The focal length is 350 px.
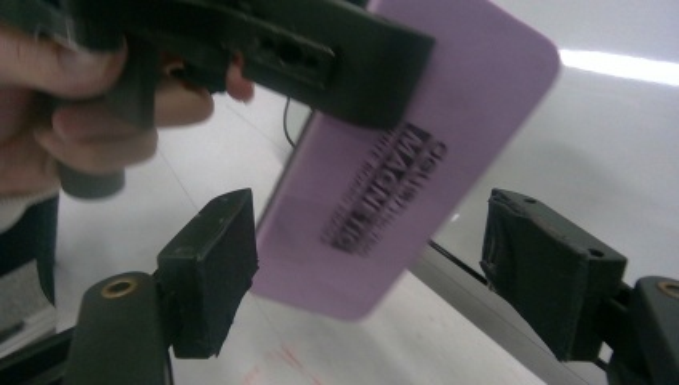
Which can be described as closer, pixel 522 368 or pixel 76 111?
pixel 76 111

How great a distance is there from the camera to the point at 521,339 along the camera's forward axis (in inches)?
6.45

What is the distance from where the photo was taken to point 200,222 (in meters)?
0.079

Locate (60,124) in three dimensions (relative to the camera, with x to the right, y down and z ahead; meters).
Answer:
(-0.106, -0.026, 0.131)

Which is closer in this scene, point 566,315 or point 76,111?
point 566,315

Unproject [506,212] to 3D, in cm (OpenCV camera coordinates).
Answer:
(4.3, 0.5, 8.8)

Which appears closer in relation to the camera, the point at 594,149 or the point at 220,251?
the point at 220,251

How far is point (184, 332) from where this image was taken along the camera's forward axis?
68 millimetres

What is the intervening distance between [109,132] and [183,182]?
18.3 centimetres

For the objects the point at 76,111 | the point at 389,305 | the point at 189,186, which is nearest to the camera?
the point at 76,111

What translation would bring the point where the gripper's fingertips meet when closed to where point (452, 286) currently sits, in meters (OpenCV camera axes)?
(0.054, 0.043, 0.079)

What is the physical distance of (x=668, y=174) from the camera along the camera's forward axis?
23.8 cm

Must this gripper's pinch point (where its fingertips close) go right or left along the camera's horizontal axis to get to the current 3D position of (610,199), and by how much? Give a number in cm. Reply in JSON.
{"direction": "right", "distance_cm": 17.8}

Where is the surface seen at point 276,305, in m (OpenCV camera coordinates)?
(-0.036, 0.066, 0.204)

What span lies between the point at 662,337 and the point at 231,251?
0.079 metres

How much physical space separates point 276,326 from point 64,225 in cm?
22.6

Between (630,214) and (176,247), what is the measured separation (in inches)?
10.75

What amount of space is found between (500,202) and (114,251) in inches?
10.80

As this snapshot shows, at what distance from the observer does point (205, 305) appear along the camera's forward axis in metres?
0.067

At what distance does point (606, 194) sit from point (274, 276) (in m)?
0.241

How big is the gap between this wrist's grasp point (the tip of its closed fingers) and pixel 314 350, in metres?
0.101

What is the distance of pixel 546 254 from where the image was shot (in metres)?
0.076

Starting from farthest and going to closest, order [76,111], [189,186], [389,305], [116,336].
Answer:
[189,186] → [389,305] → [76,111] → [116,336]

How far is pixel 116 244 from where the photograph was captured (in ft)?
0.871

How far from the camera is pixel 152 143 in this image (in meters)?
0.156

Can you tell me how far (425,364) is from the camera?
6.44 inches

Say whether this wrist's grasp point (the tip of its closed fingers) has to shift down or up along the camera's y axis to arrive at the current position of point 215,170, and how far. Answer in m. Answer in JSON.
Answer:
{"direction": "up", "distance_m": 0.029}
